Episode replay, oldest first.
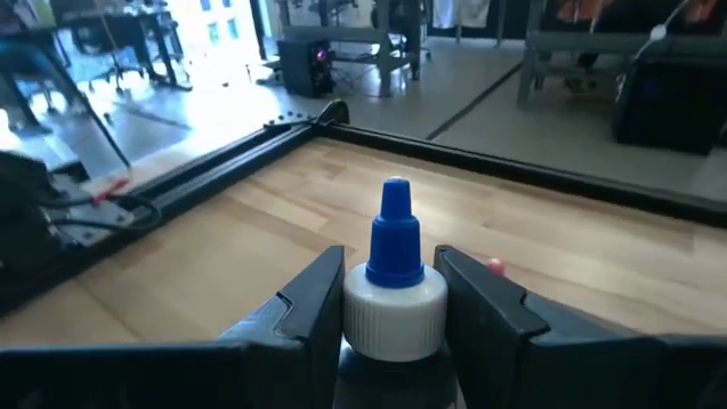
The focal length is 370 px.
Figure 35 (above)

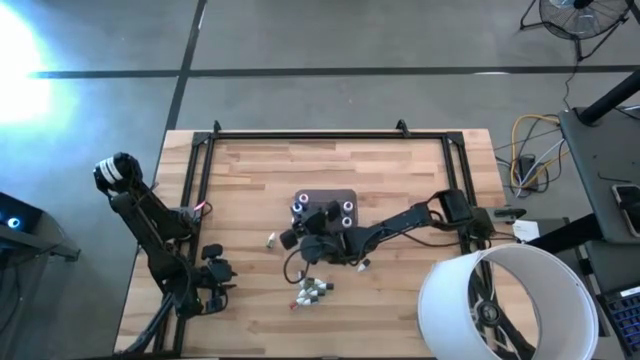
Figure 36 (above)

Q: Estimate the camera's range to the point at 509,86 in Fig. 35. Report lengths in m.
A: 3.38 m
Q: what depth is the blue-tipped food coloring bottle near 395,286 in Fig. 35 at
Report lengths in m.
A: 0.09 m
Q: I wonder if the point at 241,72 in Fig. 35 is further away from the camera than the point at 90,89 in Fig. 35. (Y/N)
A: Y
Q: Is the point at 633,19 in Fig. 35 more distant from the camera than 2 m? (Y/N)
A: Y
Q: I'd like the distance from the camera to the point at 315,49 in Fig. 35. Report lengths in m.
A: 3.29 m
